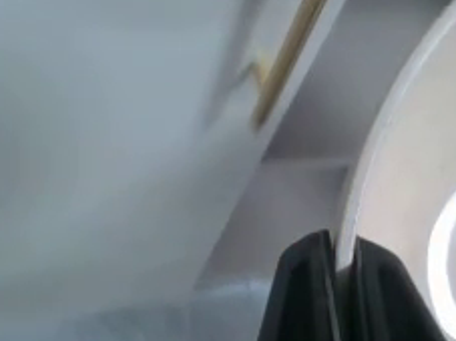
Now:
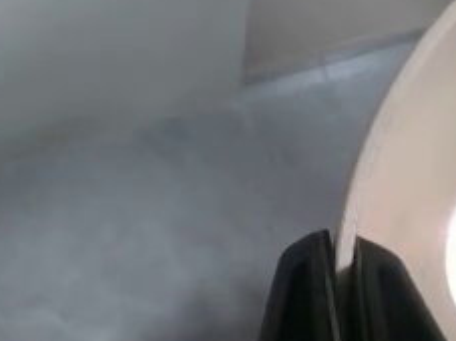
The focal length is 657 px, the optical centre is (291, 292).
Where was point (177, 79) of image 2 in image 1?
[148, 281]
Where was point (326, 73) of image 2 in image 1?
[248, 285]
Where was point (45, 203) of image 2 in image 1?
out of view
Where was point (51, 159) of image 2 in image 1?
[22, 327]
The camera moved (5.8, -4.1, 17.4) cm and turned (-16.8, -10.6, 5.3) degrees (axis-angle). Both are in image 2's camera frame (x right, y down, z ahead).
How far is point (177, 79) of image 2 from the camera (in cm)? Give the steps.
In image 1: (148, 281)
Lens distortion: small
With the camera's turn undone = (148, 281) rotated by (16.8, 10.6, -5.3) degrees = (259, 92)
Parallax in x = 259 - 177 = 82 px
Pixels from centre = 259 - 291 = -32 px
Depth = (focal length * move right - pixels from centre * move ahead) / parallax = (657 * 5.8 - (-32) * 17.4) / 82 = (3810.6 - (-556.8)) / 82 = 4367.4 / 82 = 53.3 cm
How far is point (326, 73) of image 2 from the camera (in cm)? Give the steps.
In image 1: (248, 285)
Lens distortion: small
With the camera's turn undone = (248, 285) rotated by (16.8, 10.6, -5.3) degrees = (362, 84)
Parallax in x = 362 - 326 = 36 px
Pixels from centre = 362 - 291 = 71 px
Depth = (focal length * move right - pixels from centre * move ahead) / parallax = (657 * 5.8 - 71 * 17.4) / 36 = (3810.6 - 1235.4) / 36 = 2575.2 / 36 = 71.5 cm
